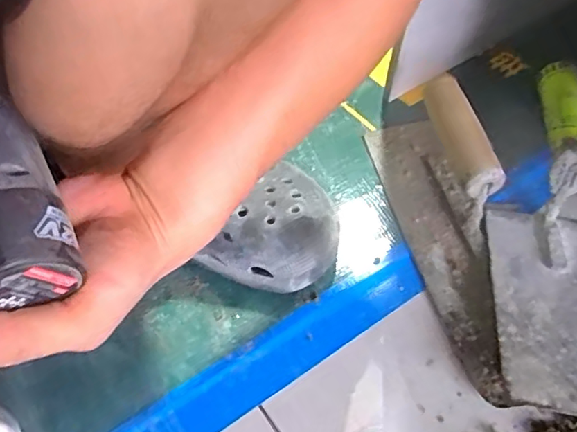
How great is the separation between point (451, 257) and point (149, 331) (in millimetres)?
240

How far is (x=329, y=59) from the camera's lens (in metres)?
0.280

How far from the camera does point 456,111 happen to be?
42.7 cm

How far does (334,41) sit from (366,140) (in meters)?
0.252

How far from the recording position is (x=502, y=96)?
0.581 metres

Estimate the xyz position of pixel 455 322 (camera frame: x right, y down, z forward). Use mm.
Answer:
(121, 78, 394)

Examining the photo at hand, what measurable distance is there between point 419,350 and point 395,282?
57mm

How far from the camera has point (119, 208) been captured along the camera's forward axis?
273 mm

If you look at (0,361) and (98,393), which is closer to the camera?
(0,361)

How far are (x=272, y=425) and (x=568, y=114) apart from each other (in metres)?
0.321

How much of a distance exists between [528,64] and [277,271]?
1.167 ft

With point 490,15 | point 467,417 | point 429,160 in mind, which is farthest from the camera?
point 490,15

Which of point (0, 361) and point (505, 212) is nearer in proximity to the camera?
point (0, 361)

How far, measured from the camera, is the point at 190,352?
1.303 feet

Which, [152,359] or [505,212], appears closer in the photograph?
[152,359]

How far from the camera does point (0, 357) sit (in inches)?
8.33

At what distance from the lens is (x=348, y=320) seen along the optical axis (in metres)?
0.408

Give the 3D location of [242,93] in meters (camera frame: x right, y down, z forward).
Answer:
(-0.023, -0.061, 0.276)

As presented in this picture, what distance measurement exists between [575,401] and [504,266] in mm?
110

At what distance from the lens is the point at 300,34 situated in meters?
0.267

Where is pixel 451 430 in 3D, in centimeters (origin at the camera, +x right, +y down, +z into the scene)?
(10.6, 13.9, 35.1)

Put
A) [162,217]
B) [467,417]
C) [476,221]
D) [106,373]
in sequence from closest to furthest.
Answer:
[162,217] < [467,417] < [106,373] < [476,221]

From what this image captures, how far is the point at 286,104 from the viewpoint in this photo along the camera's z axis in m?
0.283
